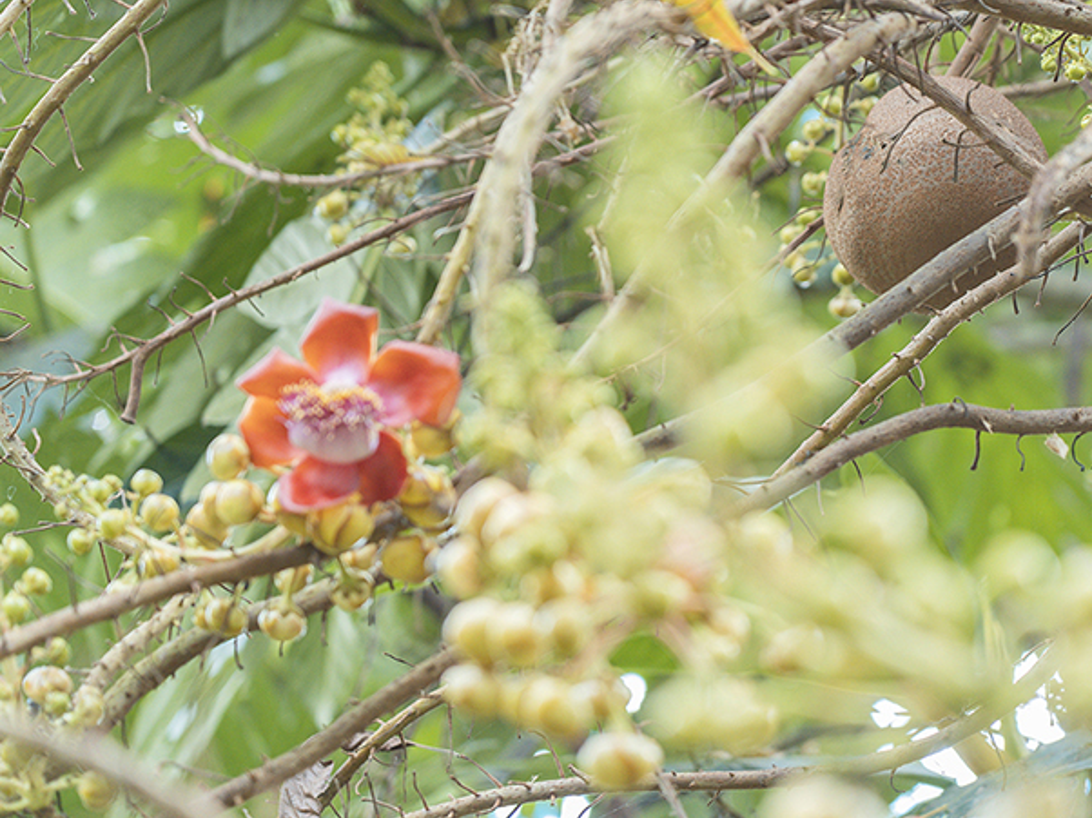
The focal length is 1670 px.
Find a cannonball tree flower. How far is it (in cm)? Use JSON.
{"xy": [343, 409], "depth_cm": 73.9}
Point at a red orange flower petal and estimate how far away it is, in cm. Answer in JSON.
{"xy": [416, 383], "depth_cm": 75.1}
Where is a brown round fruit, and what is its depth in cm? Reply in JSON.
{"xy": [922, 185], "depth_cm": 112.2}
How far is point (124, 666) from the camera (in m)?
0.75
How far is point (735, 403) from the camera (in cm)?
61.6
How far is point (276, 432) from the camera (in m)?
0.75
